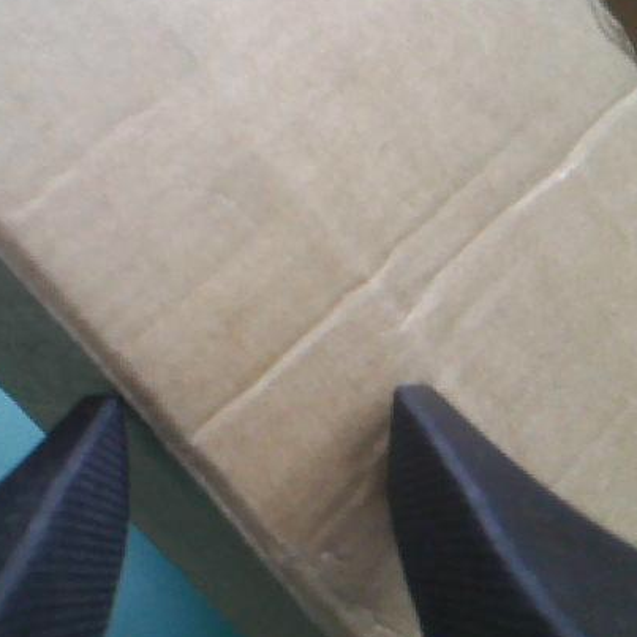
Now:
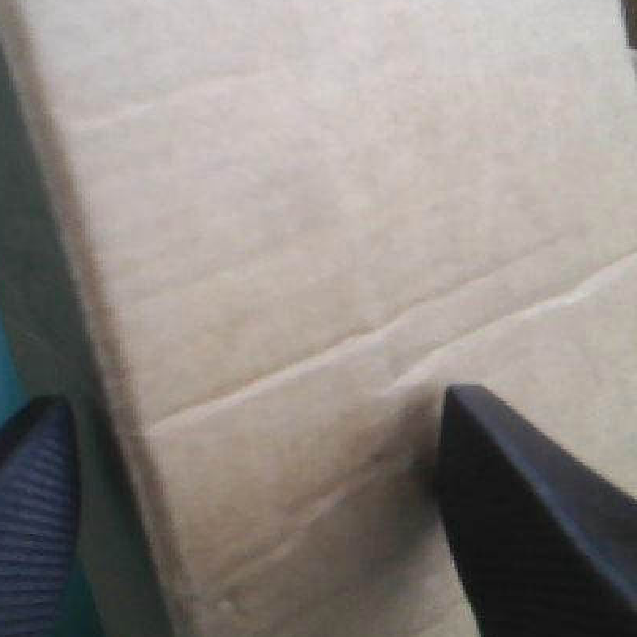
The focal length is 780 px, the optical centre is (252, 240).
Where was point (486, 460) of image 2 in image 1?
on the gripper
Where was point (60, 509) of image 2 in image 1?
on the gripper
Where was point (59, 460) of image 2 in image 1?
on the gripper
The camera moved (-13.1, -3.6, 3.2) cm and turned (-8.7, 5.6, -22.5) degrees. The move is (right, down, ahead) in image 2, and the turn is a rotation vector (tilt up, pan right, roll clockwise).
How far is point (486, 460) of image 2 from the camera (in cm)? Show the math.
In image 1: it moves with the camera, so can't triangulate
Depth by eye: about 9.8 cm
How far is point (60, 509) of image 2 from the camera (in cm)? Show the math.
In image 1: it moves with the camera, so can't triangulate
Depth by eye: about 10.9 cm
